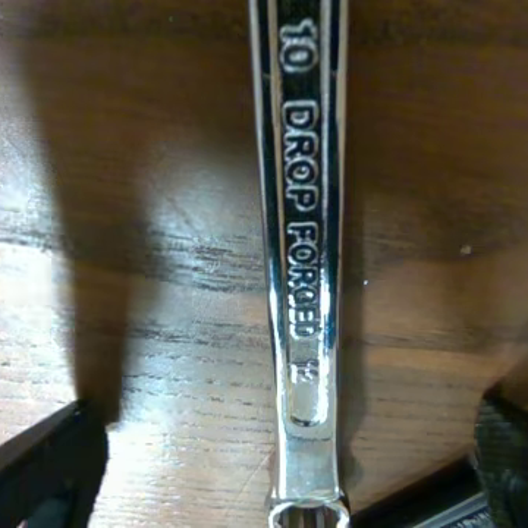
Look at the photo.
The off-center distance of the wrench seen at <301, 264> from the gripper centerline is 3 mm to the right.
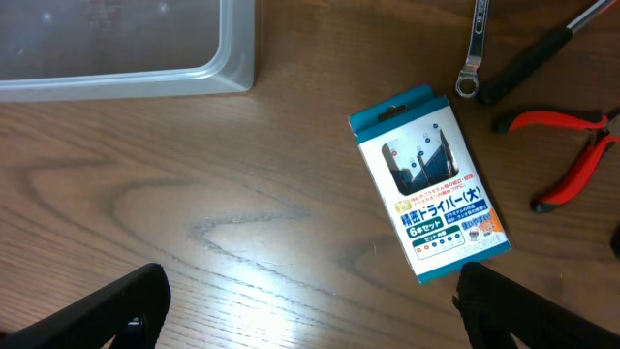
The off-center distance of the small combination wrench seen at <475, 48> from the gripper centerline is 136 mm to the right.
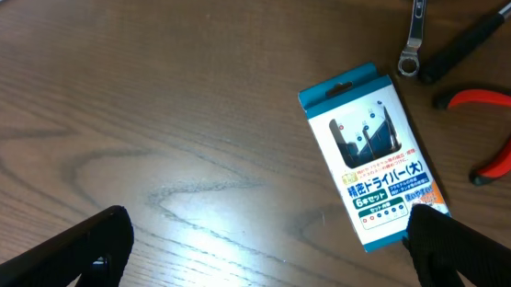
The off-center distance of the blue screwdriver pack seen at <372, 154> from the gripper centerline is 90 mm to the right.
